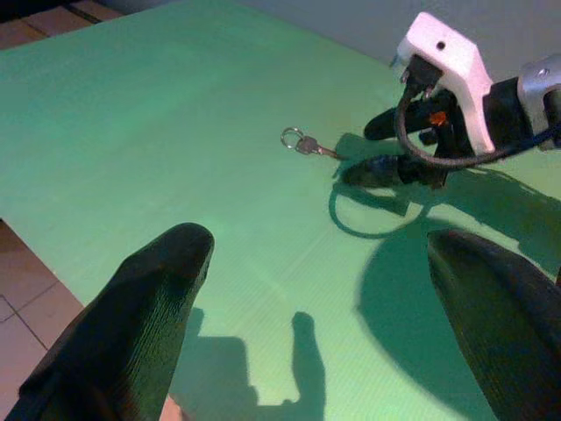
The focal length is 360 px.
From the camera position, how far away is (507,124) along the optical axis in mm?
225

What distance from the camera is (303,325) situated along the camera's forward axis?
0.225m

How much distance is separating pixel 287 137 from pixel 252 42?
0.606 ft

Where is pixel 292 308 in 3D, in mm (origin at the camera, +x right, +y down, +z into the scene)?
(5, 62, 231)

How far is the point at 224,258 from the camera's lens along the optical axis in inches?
9.80

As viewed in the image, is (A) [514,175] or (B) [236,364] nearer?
(B) [236,364]

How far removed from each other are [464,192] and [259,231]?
0.601ft

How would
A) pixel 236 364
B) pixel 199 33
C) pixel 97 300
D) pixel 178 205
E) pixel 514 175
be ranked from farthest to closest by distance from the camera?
pixel 199 33
pixel 514 175
pixel 178 205
pixel 236 364
pixel 97 300

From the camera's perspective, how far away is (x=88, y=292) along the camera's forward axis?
0.224 metres

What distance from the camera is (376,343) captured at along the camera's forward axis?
22.2 centimetres

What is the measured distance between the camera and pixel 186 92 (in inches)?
14.38

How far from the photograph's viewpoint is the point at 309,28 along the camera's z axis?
491mm

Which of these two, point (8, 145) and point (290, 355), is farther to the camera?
point (8, 145)

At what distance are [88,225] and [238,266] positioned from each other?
11.4cm

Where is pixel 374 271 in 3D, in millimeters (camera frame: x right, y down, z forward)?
(64, 42, 253)

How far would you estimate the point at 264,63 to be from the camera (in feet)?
1.355

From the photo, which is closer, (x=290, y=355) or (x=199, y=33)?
(x=290, y=355)

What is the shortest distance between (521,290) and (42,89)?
16.83 inches

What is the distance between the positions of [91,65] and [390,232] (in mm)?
360

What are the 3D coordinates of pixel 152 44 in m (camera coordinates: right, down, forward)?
(-0.158, -0.203, 0.424)

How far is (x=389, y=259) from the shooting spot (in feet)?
0.856

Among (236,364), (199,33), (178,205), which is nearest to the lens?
(236,364)

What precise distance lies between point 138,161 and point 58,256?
0.325 ft
